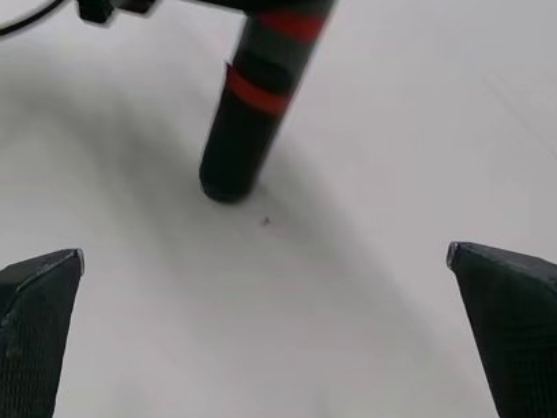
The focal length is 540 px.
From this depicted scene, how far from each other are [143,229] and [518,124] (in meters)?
0.29

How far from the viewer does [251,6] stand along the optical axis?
19.3 cm

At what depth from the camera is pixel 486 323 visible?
94 mm

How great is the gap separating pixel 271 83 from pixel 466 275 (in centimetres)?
14.6

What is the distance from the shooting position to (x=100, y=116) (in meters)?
0.31

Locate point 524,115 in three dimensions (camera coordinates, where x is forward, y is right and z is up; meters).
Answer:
(0.422, 0.181, 0.070)

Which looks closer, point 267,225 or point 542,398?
point 542,398

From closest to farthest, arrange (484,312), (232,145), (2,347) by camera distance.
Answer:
(2,347)
(484,312)
(232,145)

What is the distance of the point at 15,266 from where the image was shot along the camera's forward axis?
84 millimetres

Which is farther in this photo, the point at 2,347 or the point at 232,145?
the point at 232,145

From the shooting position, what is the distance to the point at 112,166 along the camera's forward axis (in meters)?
0.29

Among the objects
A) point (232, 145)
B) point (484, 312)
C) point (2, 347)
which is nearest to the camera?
point (2, 347)

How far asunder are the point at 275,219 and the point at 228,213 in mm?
26

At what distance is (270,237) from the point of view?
0.946 feet

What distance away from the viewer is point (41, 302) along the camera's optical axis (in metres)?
0.08

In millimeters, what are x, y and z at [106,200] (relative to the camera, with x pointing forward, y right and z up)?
(276, -91, 4)

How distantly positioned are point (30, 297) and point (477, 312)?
0.07 metres

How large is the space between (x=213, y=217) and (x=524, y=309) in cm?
21.6

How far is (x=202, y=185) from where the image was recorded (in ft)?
0.95

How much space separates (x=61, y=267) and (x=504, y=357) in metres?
0.07

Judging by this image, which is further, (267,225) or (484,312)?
(267,225)

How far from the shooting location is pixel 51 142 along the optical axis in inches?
11.41

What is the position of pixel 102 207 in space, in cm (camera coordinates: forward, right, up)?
(27.4, -9.3, 0.1)
